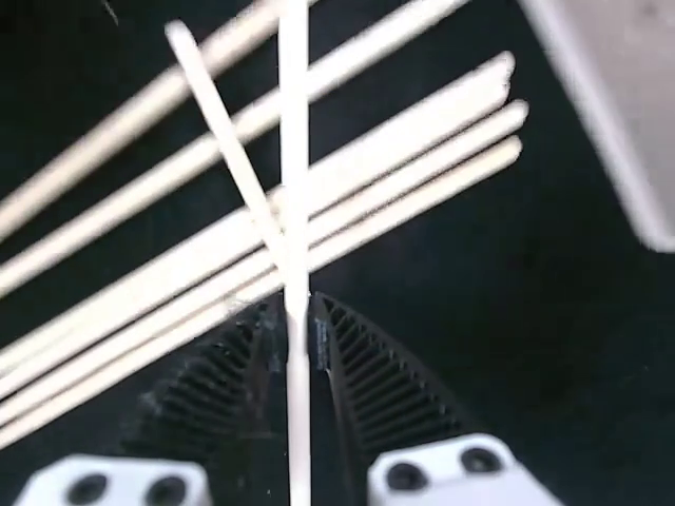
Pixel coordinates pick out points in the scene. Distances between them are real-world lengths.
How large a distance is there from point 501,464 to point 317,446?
3.97 inches

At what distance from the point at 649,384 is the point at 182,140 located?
18.3 centimetres

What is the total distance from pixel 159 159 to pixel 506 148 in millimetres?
104

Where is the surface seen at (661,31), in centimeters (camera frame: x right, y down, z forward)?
(9.9, -6.5, 14.3)

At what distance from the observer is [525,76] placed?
0.470 feet

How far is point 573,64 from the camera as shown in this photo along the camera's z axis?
143 millimetres

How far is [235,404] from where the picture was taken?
0.306ft

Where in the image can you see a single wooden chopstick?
(293, 158)

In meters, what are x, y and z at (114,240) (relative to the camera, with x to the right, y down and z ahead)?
(-0.065, -0.002, 0.144)

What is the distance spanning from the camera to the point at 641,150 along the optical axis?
0.15 m

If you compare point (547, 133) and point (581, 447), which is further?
point (581, 447)

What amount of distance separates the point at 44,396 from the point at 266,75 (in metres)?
0.12

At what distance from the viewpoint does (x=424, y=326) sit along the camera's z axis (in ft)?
0.53

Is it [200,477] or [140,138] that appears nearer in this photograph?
[200,477]

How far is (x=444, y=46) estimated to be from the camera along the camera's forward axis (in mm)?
139

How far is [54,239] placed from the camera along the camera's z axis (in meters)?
0.14

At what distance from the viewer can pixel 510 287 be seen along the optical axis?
160 mm

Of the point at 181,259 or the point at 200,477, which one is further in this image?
the point at 181,259
